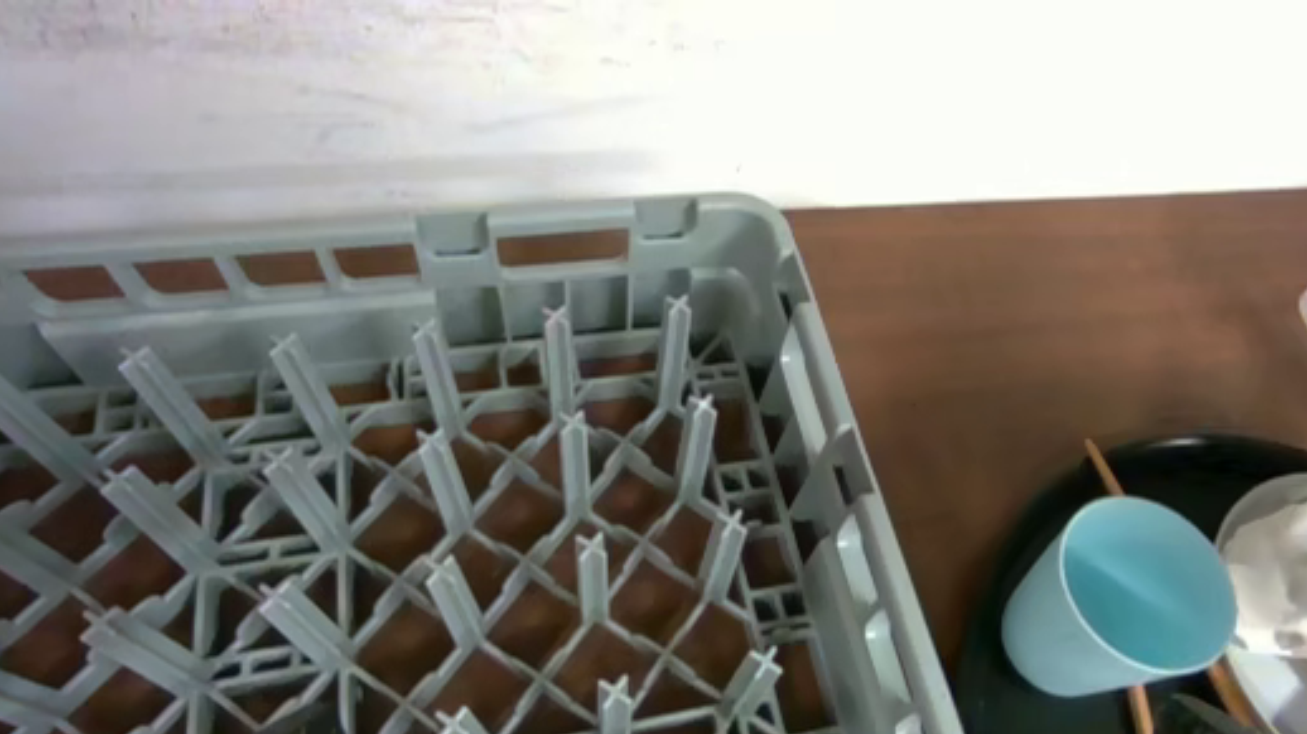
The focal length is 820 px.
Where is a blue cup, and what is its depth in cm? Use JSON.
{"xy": [1124, 594], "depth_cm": 36.6}
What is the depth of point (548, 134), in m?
0.45
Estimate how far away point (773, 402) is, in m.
0.42
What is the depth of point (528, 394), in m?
0.42
